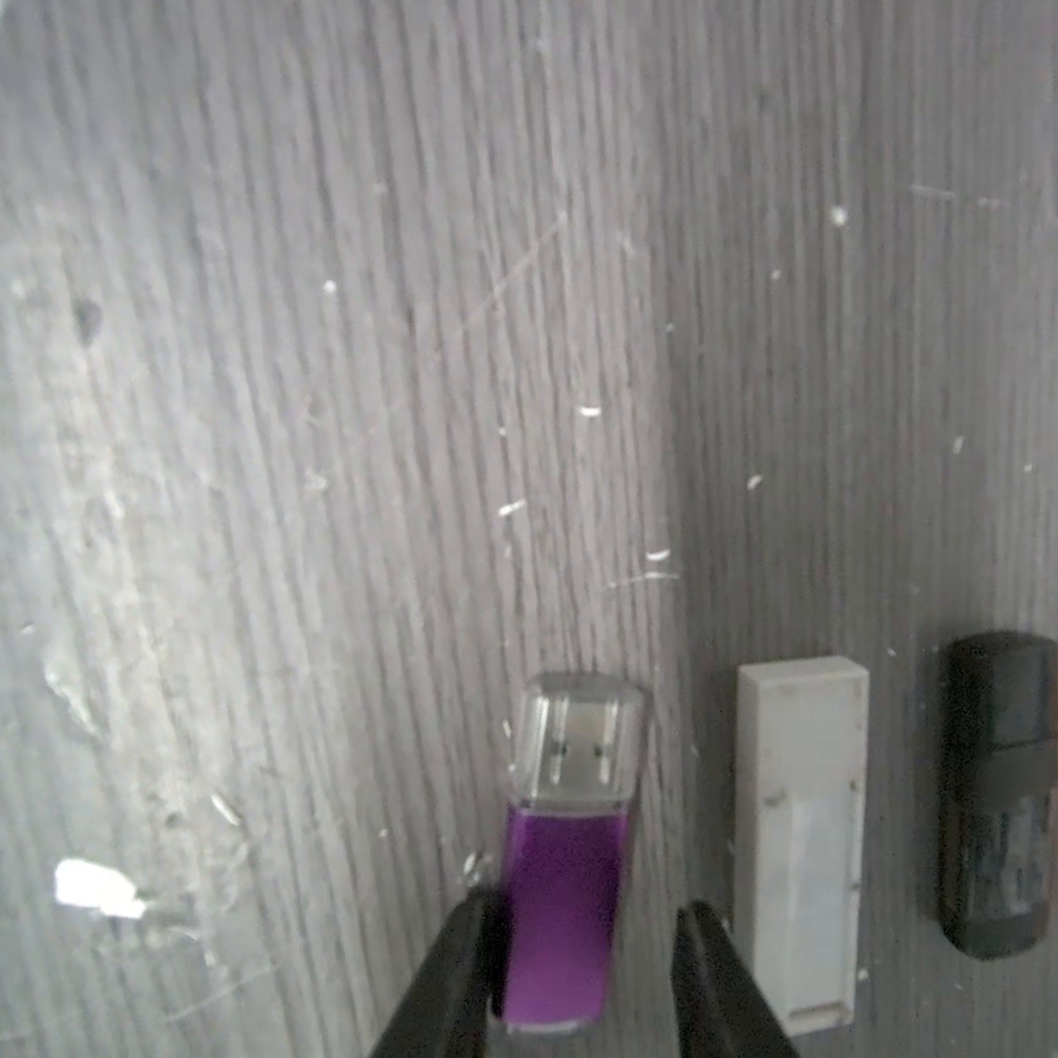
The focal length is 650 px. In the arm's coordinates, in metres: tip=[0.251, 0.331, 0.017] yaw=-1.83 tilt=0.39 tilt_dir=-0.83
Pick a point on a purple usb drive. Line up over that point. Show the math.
Purple usb drive: at (566, 872)
Where the gripper would land: (599, 933)
Offset right in the image ≈ -0.005 m
Offset up in the image ≈ 0.012 m
Image right, in the arm's axes = (cos(yaw), sin(yaw)) = (cos(-1.83), sin(-1.83)) = (-0.256, -0.967)
Image up, in the arm's axes = (-sin(yaw), cos(yaw)) = (0.967, -0.256)
Move = offset right × image right + offset up × image up = -0.005 × (-0.256, -0.967) + 0.012 × (0.967, -0.256) = (0.013, 0.002) m
Target = tip + move = (0.251, 0.331) + (0.013, 0.002) = (0.264, 0.333) m
Length of the move = √(0.013² + 0.002²) = 0.013 m
Lined up before the move (within 0.02 m)? 0.013 < 0.02, so yes
